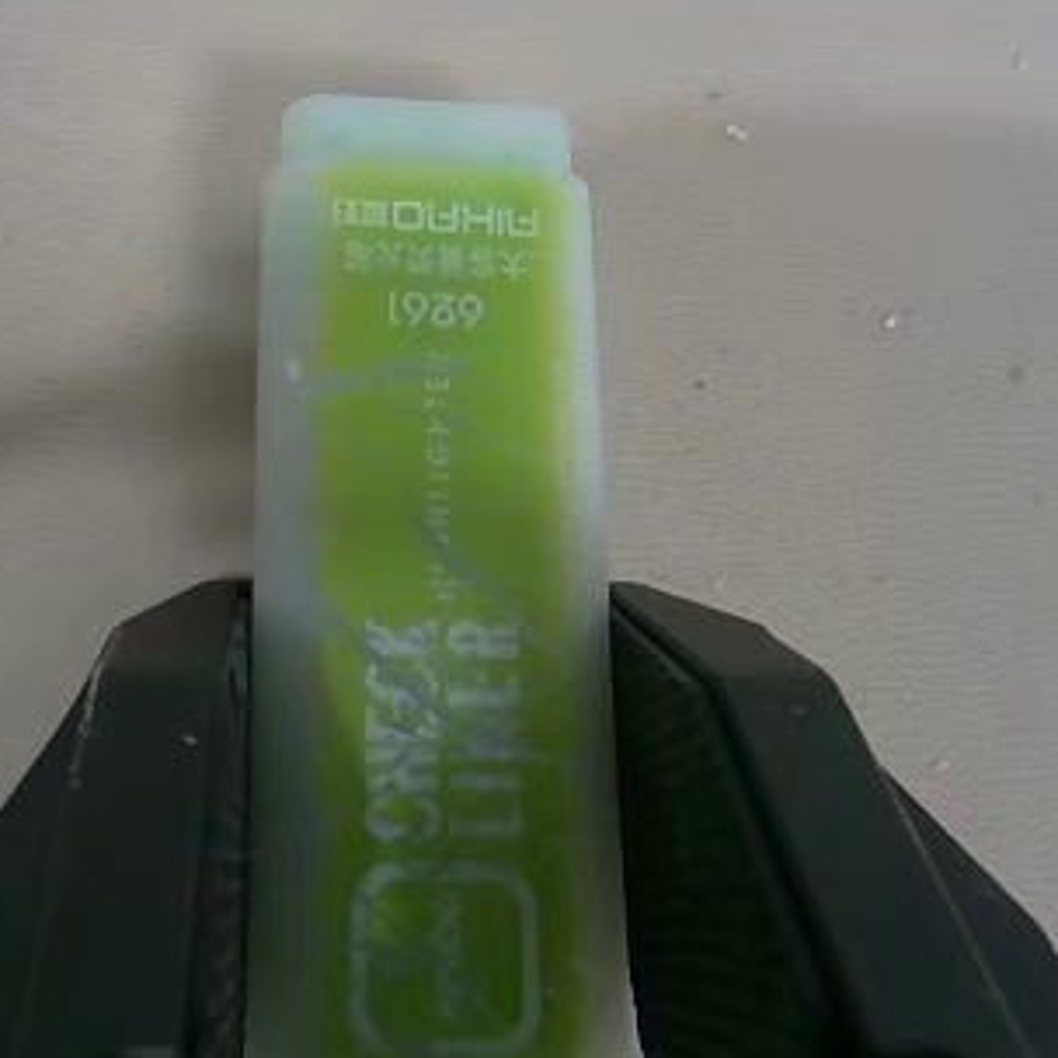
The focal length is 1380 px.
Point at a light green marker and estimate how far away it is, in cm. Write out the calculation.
Location: (429, 725)
Edges: (262, 723), (607, 723)
Span in the image = 607 - 262 = 345 px
Physical span ≈ 2.2 cm
Distance = focal length * physical span / span in the image = 1380 * 2.2 / 345 = 8.8 cm
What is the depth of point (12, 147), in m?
0.114
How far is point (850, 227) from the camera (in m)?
0.119
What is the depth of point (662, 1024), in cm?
7.9
